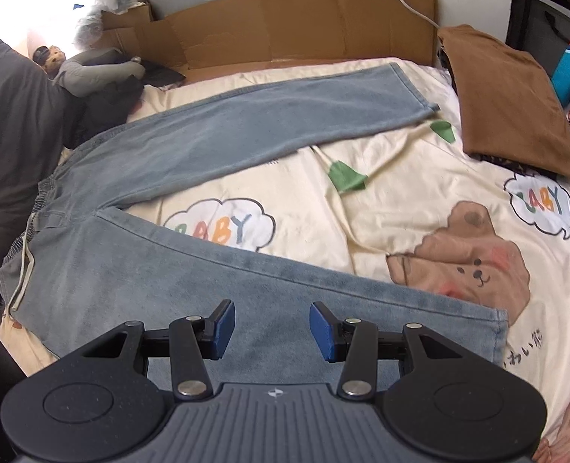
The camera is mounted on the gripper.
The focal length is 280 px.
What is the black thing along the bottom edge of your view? It is your own black gripper, with its parts showing at the left and right.
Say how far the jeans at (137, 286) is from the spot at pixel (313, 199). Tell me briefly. Roughly 0.279 m.
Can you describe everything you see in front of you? A blue-grey garment that looks like a pair of trousers is spread out on a cream sheet printed with cartoon animals. Dark cloth is bunched up at the upper left, and a plain brown flat-sided item sits at the upper right. Black gripper parts show along the bottom.
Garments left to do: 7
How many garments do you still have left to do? 7 garments
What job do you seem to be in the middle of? Straightening or folding a garment
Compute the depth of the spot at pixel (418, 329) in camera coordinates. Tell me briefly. Roughly 0.085 m from the viewpoint.
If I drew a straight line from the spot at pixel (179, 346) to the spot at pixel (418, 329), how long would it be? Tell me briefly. Approximately 0.078 m.
